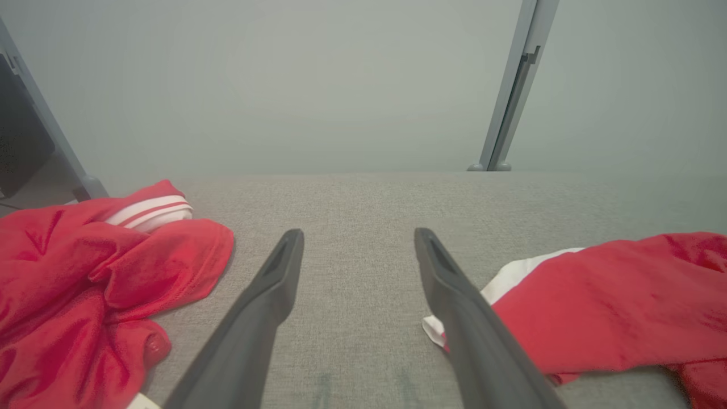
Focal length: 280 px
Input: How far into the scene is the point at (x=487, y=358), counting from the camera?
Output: 2.4 in
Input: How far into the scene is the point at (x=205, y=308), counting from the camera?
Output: 8.1 in
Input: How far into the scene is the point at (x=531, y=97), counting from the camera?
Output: 24.4 in
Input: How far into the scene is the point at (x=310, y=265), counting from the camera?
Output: 9.5 in
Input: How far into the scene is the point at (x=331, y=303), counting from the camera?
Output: 8.2 in
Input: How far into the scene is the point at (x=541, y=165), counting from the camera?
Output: 28.5 in
